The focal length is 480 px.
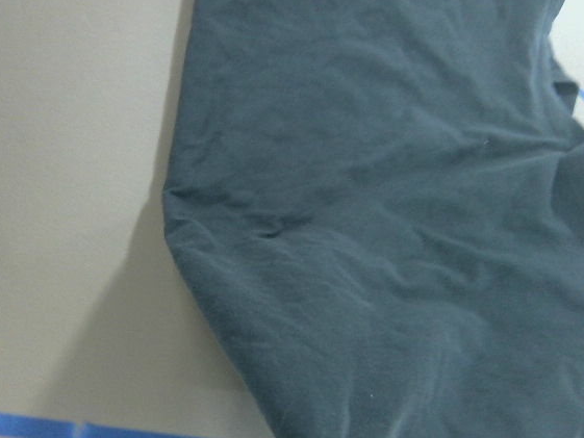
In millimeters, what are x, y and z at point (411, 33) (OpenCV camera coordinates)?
(88, -136, 358)

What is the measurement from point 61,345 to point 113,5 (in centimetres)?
17.9

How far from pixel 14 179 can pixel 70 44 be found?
0.248ft

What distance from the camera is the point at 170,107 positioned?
0.881ft

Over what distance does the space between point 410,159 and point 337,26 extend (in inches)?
3.98

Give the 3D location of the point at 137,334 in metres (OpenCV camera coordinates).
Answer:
(-0.078, 0.059, 0.245)

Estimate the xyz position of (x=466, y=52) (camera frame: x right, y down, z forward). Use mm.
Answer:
(138, -131, 385)

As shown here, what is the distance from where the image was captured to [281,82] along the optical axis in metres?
0.300

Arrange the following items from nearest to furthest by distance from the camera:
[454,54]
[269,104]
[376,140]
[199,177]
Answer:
[199,177] → [269,104] → [376,140] → [454,54]

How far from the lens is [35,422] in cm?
21.9

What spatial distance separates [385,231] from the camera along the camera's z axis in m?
0.309

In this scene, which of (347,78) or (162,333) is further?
(347,78)

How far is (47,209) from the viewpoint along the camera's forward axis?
9.21 inches

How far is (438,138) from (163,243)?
0.674 ft

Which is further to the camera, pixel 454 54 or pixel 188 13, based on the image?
pixel 454 54

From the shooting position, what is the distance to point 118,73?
25.9 cm

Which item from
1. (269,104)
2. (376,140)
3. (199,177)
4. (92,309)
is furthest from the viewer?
(376,140)

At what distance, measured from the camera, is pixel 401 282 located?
0.299m

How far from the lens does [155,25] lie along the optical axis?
0.272m

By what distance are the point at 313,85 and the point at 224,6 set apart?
70 millimetres

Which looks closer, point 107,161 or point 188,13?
point 107,161

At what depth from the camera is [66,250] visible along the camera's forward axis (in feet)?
0.771

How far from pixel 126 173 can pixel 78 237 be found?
4.1 cm
